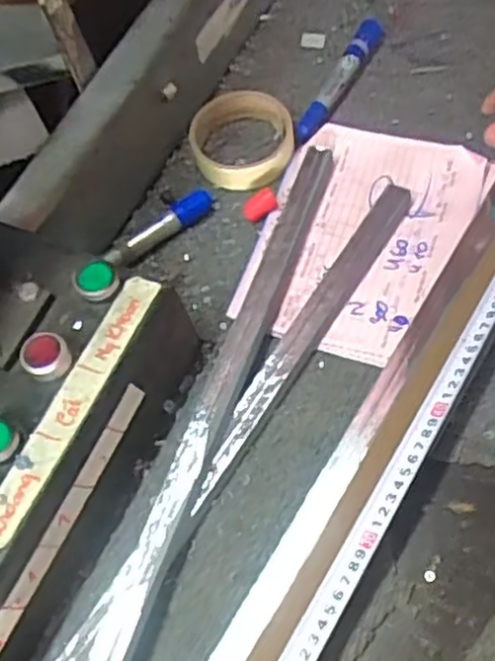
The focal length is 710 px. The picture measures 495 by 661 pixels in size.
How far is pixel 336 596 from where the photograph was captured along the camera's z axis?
0.415m

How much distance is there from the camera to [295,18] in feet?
2.360

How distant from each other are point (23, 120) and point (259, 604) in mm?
385

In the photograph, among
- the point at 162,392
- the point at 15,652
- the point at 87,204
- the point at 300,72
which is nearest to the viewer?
the point at 15,652

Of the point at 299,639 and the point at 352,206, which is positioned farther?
the point at 352,206

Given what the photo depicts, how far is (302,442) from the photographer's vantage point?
1.638 feet

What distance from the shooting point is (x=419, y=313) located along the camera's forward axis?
517 millimetres

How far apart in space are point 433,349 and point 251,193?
0.217 metres

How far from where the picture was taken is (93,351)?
18.50 inches

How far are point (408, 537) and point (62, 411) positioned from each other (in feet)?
0.773

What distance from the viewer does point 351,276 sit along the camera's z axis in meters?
0.555

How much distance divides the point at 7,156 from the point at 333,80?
0.282 m

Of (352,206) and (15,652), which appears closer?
(15,652)

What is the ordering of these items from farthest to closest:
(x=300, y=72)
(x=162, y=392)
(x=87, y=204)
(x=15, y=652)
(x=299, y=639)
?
(x=300, y=72) → (x=87, y=204) → (x=162, y=392) → (x=15, y=652) → (x=299, y=639)

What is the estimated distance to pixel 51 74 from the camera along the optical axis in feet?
1.897

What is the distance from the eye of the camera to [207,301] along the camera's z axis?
574 mm

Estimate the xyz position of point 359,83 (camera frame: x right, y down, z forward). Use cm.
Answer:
(10.1, -21.4, 65.9)

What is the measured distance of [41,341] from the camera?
0.462 metres

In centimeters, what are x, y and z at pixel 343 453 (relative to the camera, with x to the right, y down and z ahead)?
(6.6, 8.5, 48.0)

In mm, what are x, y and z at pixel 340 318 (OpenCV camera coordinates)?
(71, -8, 543)

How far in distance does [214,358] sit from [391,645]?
0.242 m

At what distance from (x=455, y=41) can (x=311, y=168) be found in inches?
7.83
